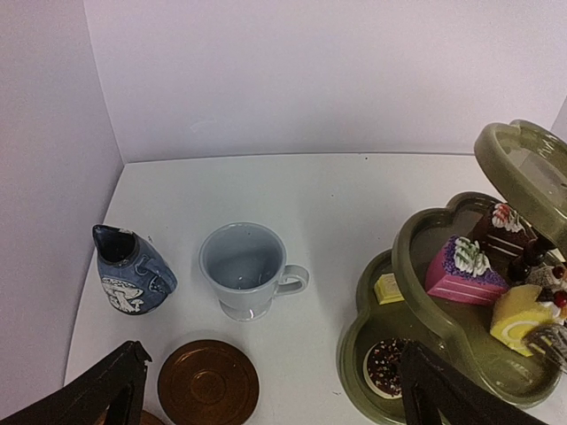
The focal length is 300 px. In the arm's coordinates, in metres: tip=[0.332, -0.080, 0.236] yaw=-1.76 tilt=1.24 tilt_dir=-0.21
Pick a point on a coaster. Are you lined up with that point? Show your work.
Coaster: pixel (208, 385)
Where the gripper would land if lowered straight down: (260, 423)
Gap right in the picture ≈ -0.057 m
Gap up in the picture ≈ 0.039 m
Picture right, in the arm's axes = (cos(yaw), sin(yaw)) = (cos(-1.76), sin(-1.76)) = (-0.188, -0.982)
Picture up, in the arm's axes = (-sin(yaw), cos(yaw)) = (0.982, -0.188)
Move = gap right × picture right + gap up × picture up = -0.057 × (-0.188, -0.982) + 0.039 × (0.982, -0.188) = (0.049, 0.049) m
New position = tip + move = (0.332, -0.080) + (0.049, 0.049) = (0.381, -0.031) m
Distance to move = √(0.049² + 0.049²) = 0.069 m
Lined up (within 0.02 m)? 0.069 ≥ 0.02, so no
